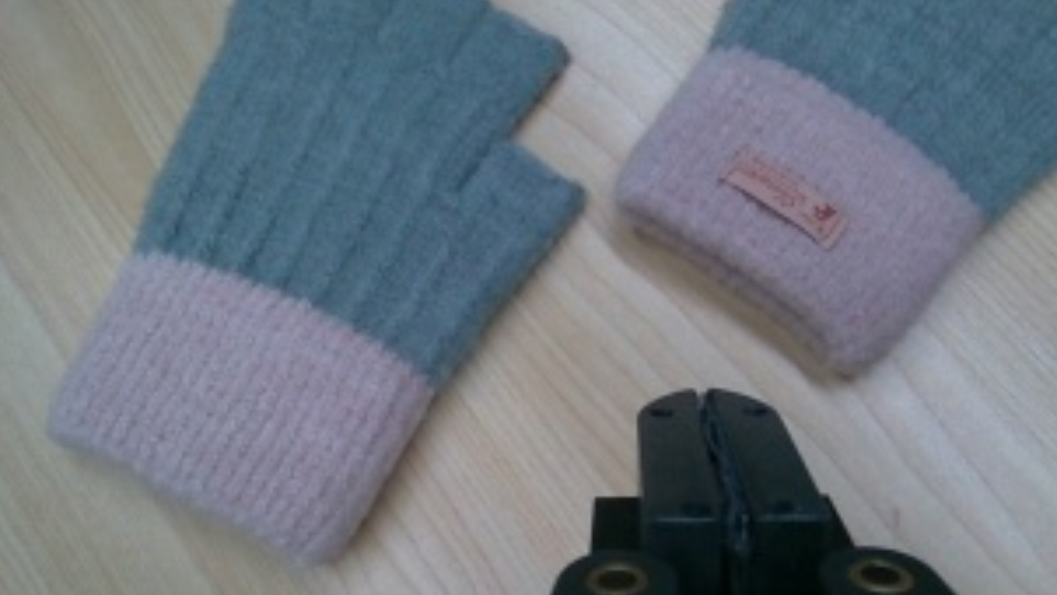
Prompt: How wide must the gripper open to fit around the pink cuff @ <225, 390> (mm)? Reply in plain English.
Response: The real width of the pink cuff @ <225, 390> is roughly 52 mm.

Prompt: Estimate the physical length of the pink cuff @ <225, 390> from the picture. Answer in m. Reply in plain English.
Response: The physical length of the pink cuff @ <225, 390> comes to roughly 0.079 m.

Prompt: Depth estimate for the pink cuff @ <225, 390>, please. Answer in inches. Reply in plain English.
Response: The estimated depth of the pink cuff @ <225, 390> from the camera is 7.0 in.

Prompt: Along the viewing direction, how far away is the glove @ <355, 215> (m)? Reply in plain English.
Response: The camera sees the glove @ <355, 215> at a depth of 0.190 m.

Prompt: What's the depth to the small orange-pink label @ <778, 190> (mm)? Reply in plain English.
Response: Measured from the camera, the small orange-pink label @ <778, 190> is 181 mm away.

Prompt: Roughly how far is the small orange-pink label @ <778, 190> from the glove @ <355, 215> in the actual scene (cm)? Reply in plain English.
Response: The small orange-pink label @ <778, 190> and the glove @ <355, 215> sit about 10.5 cm from each other.

